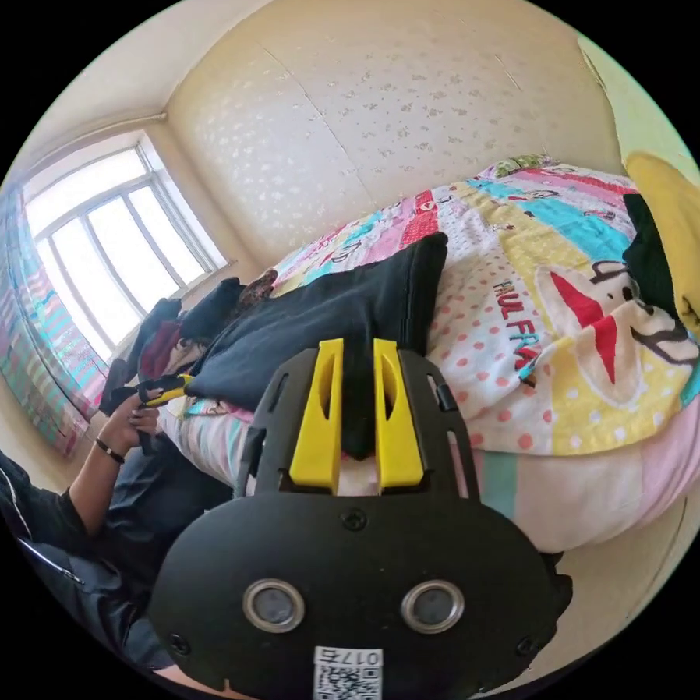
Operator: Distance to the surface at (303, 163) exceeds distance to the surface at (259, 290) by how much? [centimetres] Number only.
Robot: 50.1
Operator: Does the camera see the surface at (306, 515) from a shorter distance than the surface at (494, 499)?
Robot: yes
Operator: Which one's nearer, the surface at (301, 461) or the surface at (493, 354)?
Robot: surface at (301, 461)
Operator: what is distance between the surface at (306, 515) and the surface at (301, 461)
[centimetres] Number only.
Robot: 1.9
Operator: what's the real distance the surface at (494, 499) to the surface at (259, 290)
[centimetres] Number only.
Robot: 68.9
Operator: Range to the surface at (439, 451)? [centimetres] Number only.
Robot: 6.4
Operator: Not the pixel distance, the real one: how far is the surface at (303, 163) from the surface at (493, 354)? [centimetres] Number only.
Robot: 164.0
